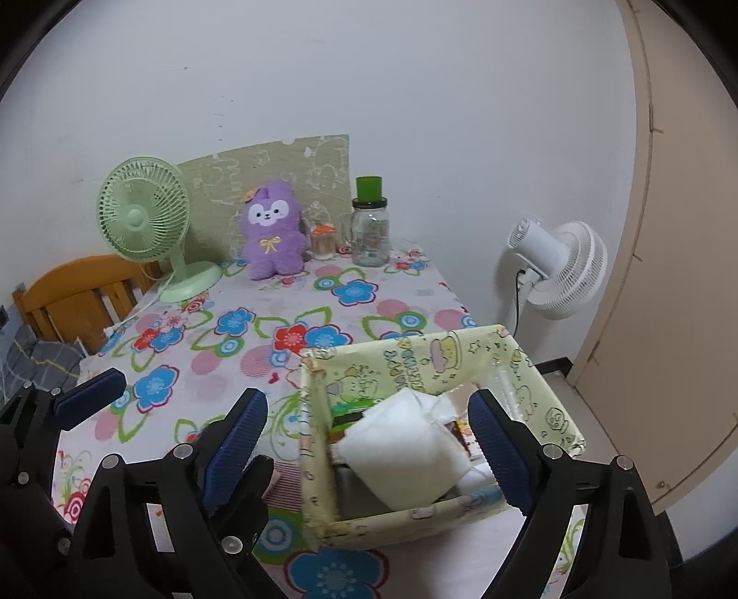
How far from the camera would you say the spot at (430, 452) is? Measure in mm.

177 mm

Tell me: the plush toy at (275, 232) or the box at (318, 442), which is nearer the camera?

the box

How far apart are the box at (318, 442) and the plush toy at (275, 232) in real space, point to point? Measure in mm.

472 mm

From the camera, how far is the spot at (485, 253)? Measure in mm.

780 mm

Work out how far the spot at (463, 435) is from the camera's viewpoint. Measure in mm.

232 mm

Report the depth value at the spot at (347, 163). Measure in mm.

599 mm

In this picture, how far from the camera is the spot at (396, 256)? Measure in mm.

640 mm

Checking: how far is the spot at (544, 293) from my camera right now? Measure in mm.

642 mm

